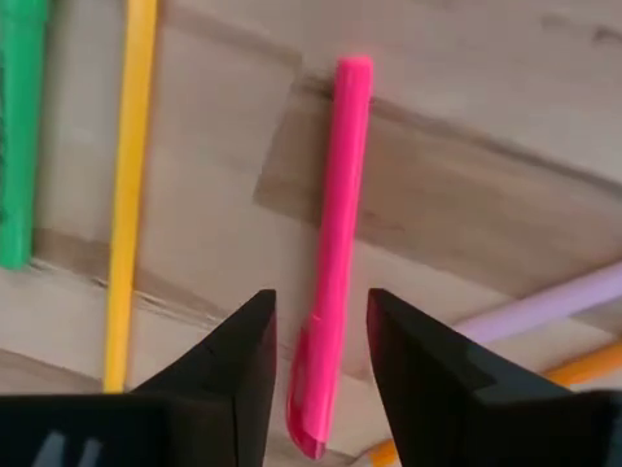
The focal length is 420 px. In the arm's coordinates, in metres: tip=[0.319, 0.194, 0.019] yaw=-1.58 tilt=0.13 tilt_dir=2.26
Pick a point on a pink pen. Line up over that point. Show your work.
Pink pen: at (329, 247)
Going straight down, the gripper lands at: (329, 265)
Gap right in the picture ~ -0.001 m
Gap up in the picture ~ 0.006 m
Picture right, in the arm's axes = (cos(yaw), sin(yaw)) = (cos(-1.58), sin(-1.58)) = (-0.009, -1.000)
Picture up, in the arm's axes = (-sin(yaw), cos(yaw)) = (1.000, -0.009)
Move = gap right * picture right + gap up * picture up = -0.001 * (-0.009, -1.000) + 0.006 * (1.000, -0.009) = (0.006, 0.001) m
New position = tip + move = (0.319, 0.194) + (0.006, 0.001) = (0.325, 0.195) m
Length of the move = sqrt(0.006**2 + 0.001**2) = 0.006 m
Lined up to begin with (within 0.02 m)? 0.006 < 0.02, so yes
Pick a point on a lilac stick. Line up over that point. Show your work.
Lilac stick: at (592, 301)
Going straight down, the gripper lands at: (329, 265)
Gap right in the picture ~ 0.082 m
Gap up in the picture ~ -0.011 m
Picture right, in the arm's axes = (cos(yaw), sin(yaw)) = (cos(-1.58), sin(-1.58)) = (-0.009, -1.000)
Picture up, in the arm's axes = (-sin(yaw), cos(yaw)) = (1.000, -0.009)
Move = gap right * picture right + gap up * picture up = 0.082 * (-0.009, -1.000) + (-0.011) * (1.000, -0.009) = (-0.012, -0.082) m
New position = tip + move = (0.319, 0.194) + (-0.012, -0.082) = (0.307, 0.112) m
Length of the move = sqrt((-0.012)**2 + (-0.082)**2) = 0.083 m
Lined up to begin with (within 0.02 m)? 0.083 >= 0.02, so no
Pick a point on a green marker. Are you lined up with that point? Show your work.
Green marker: at (18, 123)
Going straight down, the gripper lands at: (329, 265)
Gap right in the picture ~ -0.085 m
Gap up in the picture ~ 0.041 m
Picture right, in the arm's axes = (cos(yaw), sin(yaw)) = (cos(-1.58), sin(-1.58)) = (-0.009, -1.000)
Picture up, in the arm's axes = (-sin(yaw), cos(yaw)) = (1.000, -0.009)
Move = gap right * picture right + gap up * picture up = -0.085 * (-0.009, -1.000) + 0.041 * (1.000, -0.009) = (0.042, 0.085) m
New position = tip + move = (0.319, 0.194) + (0.042, 0.085) = (0.361, 0.279) m
Length of the move = sqrt(0.042**2 + 0.085**2) = 0.095 m
Lined up (within 0.02 m)? 0.095 >= 0.02, so no
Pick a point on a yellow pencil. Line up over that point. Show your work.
Yellow pencil: at (130, 195)
Going straight down, the gripper lands at: (329, 265)
Gap right in the picture ~ -0.059 m
Gap up in the picture ~ 0.020 m
Picture right, in the arm's axes = (cos(yaw), sin(yaw)) = (cos(-1.58), sin(-1.58)) = (-0.009, -1.000)
Picture up, in the arm's axes = (-sin(yaw), cos(yaw)) = (1.000, -0.009)
Move = gap right * picture right + gap up * picture up = -0.059 * (-0.009, -1.000) + 0.020 * (1.000, -0.009) = (0.021, 0.059) m
New position = tip + move = (0.319, 0.194) + (0.021, 0.059) = (0.340, 0.253) m
Length of the move = sqrt(0.021**2 + 0.059**2) = 0.063 m
Lined up to begin with (within 0.02 m)? 0.063 >= 0.02, so no
